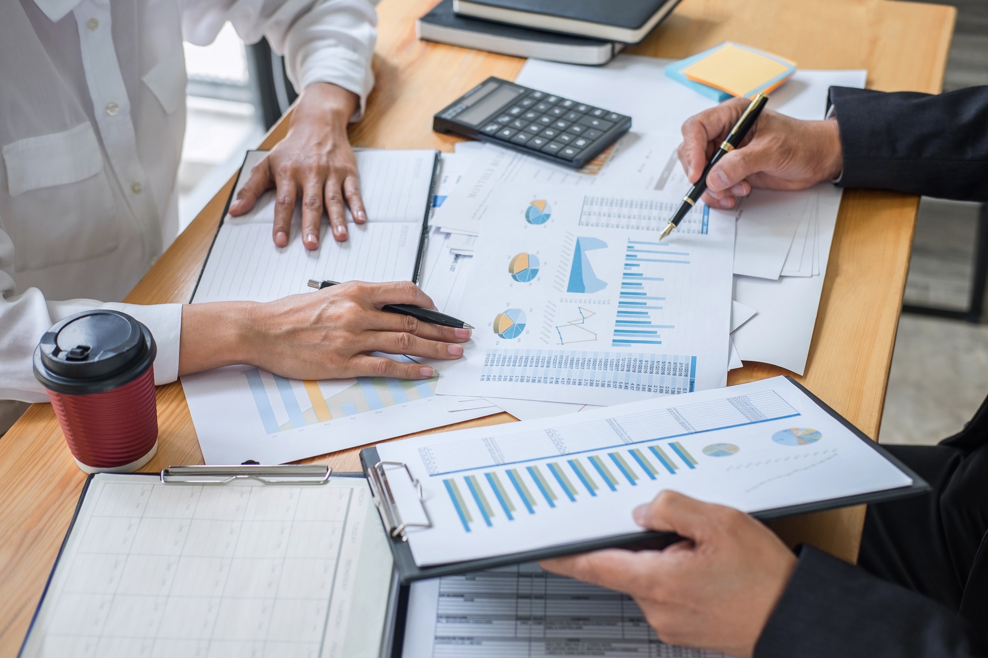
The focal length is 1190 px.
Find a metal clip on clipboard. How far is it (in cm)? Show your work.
Location: (246, 474)
Edges: (161, 474), (331, 472)
Span in pixels = sqrt((331 - 161)^2 + (474 - 472)^2) = 170 px
Actual span ≈ 10.5 cm
Distance from the camera = focal length * actual span / span in pixels = 1190 * 10.5 / 170 = 73.5 cm
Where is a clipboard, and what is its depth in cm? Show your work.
Location: (601, 542)
Edges: (388, 534), (926, 483)
Span in pixels = sqrt((926 - 388)^2 + (534 - 483)^2) = 540 px
Actual span ≈ 31.1 cm
Distance from the camera = focal length * actual span / span in pixels = 1190 * 31.1 / 540 = 68.5 cm
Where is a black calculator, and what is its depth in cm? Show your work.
Location: (531, 123)
Edges: (436, 113), (624, 133)
Span in pixels = sqrt((624 - 436)^2 + (133 - 113)^2) = 189 px
Actual span ≈ 16.6 cm
Distance from the camera = focal length * actual span / span in pixels = 1190 * 16.6 / 189 = 104.5 cm
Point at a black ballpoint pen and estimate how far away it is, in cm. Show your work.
Location: (405, 308)
Edges: (310, 281), (472, 328)
Span in pixels = sqrt((472 - 310)^2 + (328 - 281)^2) = 169 px
Actual span ≈ 11.9 cm
Distance from the camera = focal length * actual span / span in pixels = 1190 * 11.9 / 169 = 83.8 cm
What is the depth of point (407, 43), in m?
1.21
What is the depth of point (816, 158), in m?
0.97
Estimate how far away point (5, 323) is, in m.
0.80
